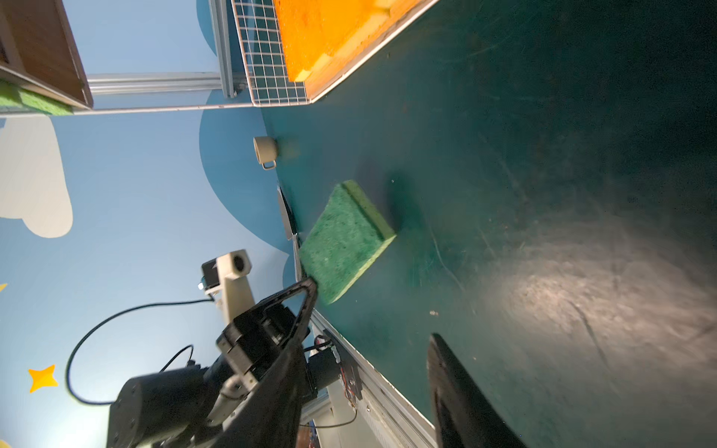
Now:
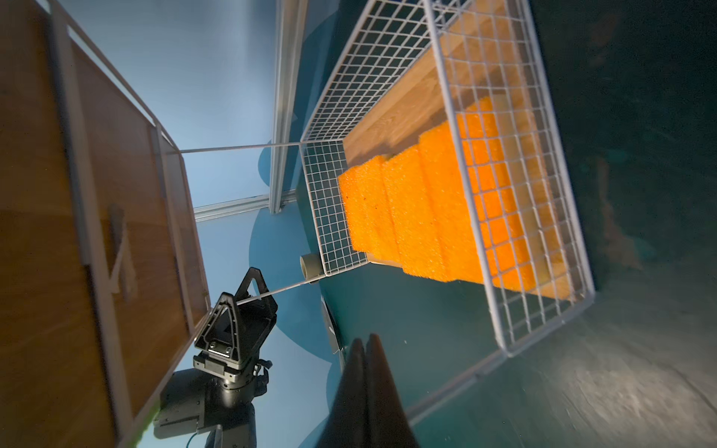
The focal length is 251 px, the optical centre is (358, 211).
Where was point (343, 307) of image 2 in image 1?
[295, 186]
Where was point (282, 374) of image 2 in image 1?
hidden
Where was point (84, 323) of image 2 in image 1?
out of view
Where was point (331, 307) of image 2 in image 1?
[286, 195]
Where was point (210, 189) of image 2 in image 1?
[141, 46]
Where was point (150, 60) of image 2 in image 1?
out of view
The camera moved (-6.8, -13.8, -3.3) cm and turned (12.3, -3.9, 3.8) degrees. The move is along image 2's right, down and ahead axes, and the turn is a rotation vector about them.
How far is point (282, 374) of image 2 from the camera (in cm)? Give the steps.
In image 1: hidden, so can't triangulate
Estimated depth ≈ 79.0 cm
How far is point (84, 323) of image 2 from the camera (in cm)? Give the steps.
In image 1: out of view, so can't triangulate
Estimated depth ≈ 11.2 cm
